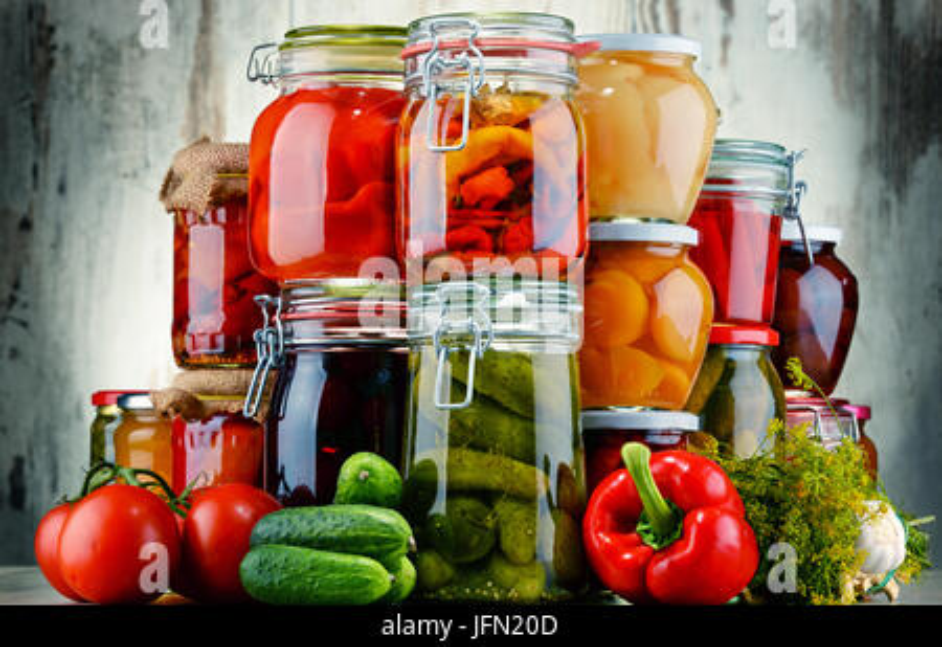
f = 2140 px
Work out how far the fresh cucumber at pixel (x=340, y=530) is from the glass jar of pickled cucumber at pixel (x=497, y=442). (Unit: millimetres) 122
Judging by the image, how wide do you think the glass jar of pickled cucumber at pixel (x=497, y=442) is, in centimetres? 11.6
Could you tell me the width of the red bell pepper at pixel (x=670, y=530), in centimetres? 10.5
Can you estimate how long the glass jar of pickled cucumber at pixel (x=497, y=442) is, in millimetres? 207
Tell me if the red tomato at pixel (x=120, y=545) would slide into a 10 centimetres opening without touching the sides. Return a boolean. True
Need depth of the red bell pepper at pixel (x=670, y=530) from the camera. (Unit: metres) 1.387
